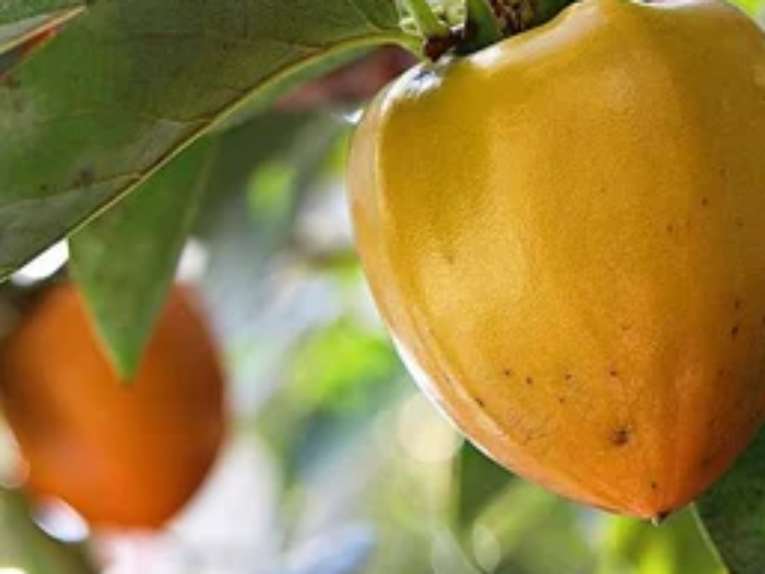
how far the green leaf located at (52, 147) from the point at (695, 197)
95 millimetres
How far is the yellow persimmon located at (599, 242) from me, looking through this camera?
485 millimetres
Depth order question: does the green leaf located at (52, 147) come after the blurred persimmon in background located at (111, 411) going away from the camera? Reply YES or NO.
NO
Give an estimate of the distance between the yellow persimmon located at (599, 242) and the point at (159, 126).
66 millimetres
